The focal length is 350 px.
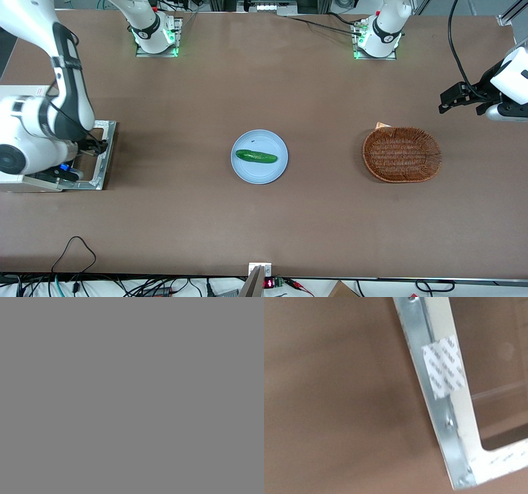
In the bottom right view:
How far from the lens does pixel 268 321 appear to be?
0.289 m

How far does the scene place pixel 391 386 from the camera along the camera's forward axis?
33.1 centimetres

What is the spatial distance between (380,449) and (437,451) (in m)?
0.062

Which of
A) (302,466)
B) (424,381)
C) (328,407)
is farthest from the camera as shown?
(302,466)

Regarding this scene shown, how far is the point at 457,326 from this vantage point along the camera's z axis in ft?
1.033

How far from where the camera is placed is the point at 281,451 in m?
0.340

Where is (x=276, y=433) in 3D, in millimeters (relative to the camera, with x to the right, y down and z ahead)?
(-110, 36, 331)

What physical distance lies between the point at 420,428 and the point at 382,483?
0.078 m

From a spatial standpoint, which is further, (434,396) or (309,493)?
(309,493)

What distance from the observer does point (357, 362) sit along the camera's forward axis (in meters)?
0.315

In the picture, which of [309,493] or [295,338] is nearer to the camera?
[295,338]

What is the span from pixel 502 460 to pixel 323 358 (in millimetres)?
202

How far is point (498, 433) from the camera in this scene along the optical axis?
1.233 feet

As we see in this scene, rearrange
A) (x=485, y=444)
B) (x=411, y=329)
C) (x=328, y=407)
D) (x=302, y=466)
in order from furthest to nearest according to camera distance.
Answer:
1. (x=485, y=444)
2. (x=302, y=466)
3. (x=328, y=407)
4. (x=411, y=329)

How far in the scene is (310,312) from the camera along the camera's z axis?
29.1 centimetres

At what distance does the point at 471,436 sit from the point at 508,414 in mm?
67

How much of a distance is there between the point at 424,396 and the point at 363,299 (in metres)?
0.095

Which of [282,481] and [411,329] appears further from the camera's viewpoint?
[282,481]

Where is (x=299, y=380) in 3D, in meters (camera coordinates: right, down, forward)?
(-0.083, -0.012, 0.313)

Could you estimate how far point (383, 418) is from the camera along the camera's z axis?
0.343m

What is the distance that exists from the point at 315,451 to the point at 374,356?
0.113 metres

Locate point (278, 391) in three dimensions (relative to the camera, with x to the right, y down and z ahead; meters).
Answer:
(-0.101, -0.003, 0.314)

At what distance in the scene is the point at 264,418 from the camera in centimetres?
32.2
